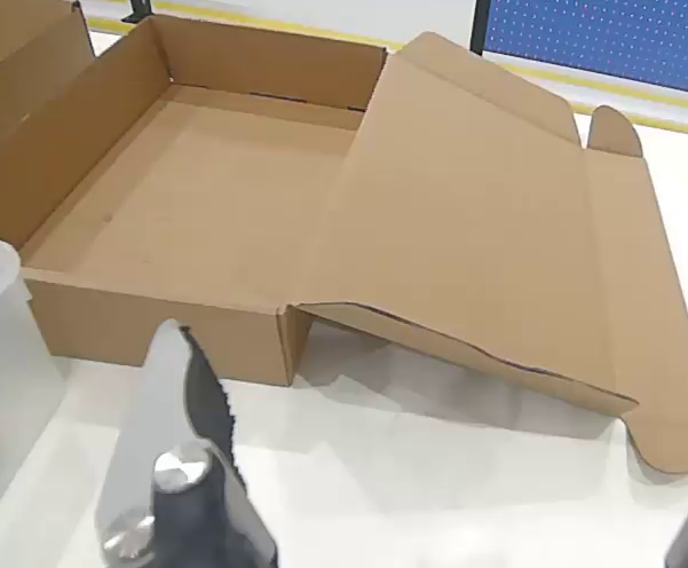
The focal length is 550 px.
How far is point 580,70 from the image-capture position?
2220 millimetres

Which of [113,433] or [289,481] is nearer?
[289,481]

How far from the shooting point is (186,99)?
55.3 centimetres

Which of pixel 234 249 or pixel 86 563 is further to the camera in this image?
pixel 234 249

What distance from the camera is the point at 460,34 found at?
2.292 metres

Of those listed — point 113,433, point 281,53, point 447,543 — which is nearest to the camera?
point 447,543

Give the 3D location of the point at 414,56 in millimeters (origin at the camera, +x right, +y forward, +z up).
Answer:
(62, 491, 203)

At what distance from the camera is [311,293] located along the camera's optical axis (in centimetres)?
29.2

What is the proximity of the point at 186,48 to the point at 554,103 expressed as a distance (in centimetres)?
34.8

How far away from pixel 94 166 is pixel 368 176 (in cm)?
23.7

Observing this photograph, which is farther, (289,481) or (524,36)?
(524,36)

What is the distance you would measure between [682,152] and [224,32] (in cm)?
45.6

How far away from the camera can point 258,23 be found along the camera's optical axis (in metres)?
2.548

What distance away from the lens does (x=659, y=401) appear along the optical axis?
0.991 ft

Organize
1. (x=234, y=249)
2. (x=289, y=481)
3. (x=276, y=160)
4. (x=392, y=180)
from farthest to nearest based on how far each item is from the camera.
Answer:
(x=276, y=160) → (x=234, y=249) → (x=392, y=180) → (x=289, y=481)

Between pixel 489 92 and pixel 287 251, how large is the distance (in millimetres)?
247

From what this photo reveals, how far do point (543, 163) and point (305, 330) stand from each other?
0.855ft

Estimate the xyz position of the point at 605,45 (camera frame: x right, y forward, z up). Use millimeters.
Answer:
(1067, 2115, 1007)

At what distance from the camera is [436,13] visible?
89.36 inches

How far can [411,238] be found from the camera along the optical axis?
33.9cm

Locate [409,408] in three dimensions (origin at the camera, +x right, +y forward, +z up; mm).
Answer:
(37, 318, -72)

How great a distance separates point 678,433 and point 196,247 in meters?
0.338

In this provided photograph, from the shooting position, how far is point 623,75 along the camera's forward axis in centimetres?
216.8
